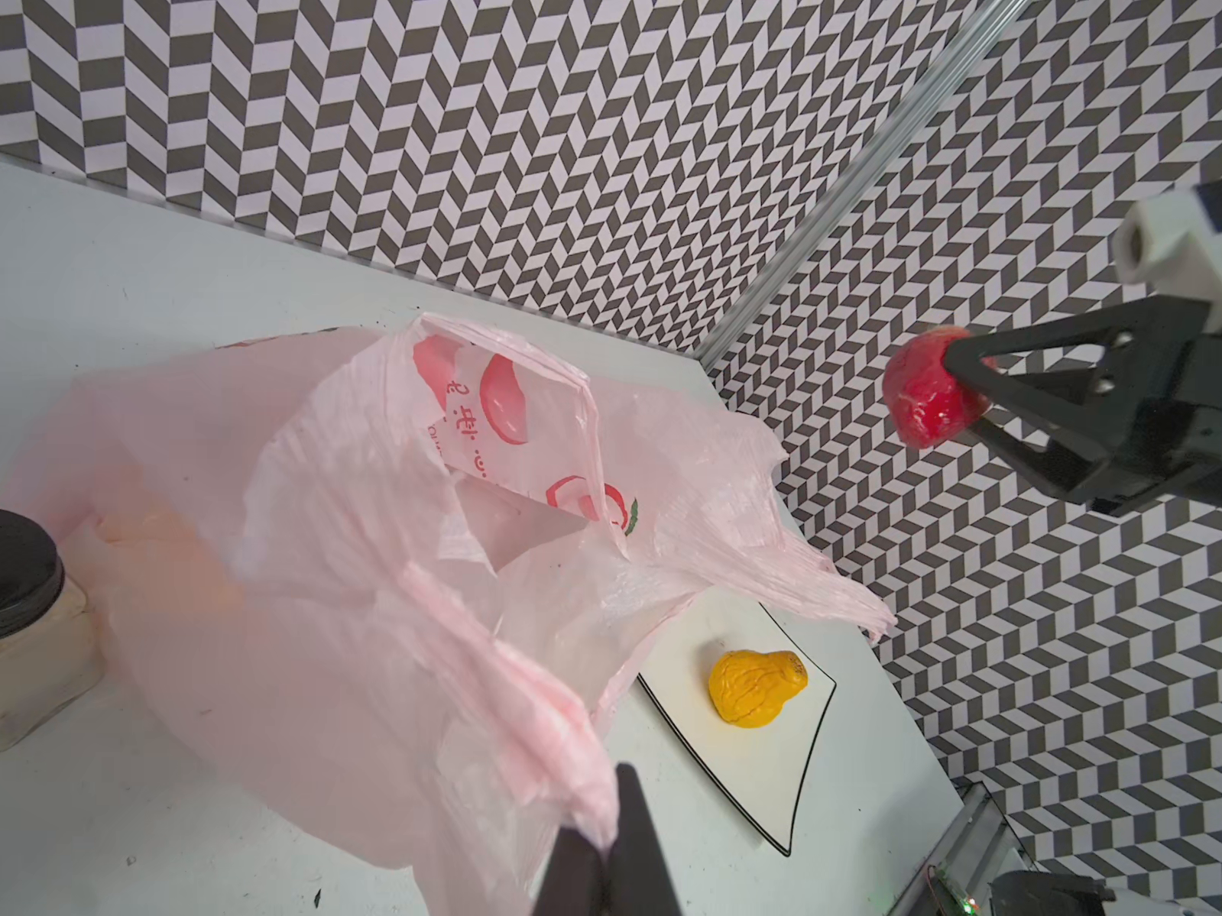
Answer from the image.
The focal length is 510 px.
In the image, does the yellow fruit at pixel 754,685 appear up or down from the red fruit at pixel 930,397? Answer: down
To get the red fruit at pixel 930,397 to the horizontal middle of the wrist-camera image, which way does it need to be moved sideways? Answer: left
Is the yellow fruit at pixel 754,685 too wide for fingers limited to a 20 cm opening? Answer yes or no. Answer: no
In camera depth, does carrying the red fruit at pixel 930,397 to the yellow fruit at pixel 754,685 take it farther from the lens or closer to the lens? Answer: farther
